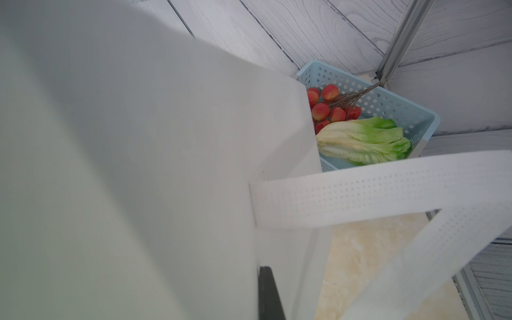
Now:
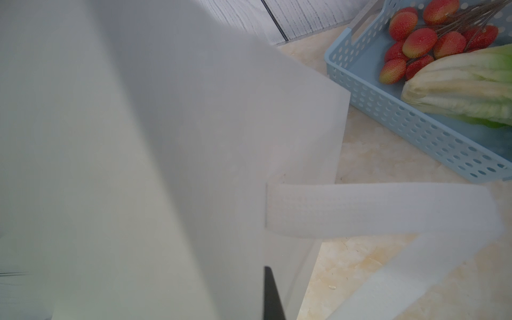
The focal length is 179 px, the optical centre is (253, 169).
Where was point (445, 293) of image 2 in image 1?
[351, 287]
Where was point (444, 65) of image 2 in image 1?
[334, 127]
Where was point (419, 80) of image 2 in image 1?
[321, 136]
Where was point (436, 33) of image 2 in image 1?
[329, 106]
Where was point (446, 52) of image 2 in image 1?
[335, 119]
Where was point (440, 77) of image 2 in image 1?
[332, 135]
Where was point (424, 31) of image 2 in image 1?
[321, 105]
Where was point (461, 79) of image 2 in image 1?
[342, 137]
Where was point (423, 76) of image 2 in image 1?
[323, 133]
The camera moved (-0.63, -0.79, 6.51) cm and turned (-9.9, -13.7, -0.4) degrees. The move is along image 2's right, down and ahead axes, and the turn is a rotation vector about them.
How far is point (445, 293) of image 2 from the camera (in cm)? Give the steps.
Match in image 1: (351, 287)
Lens distortion: small, but non-square pixels can throw off triangulation
Estimated depth ≈ 24.3 cm
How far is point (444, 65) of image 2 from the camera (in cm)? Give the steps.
Match in image 1: (334, 127)
Lens distortion: small, but non-square pixels can throw off triangulation
Estimated depth ≈ 24.7 cm
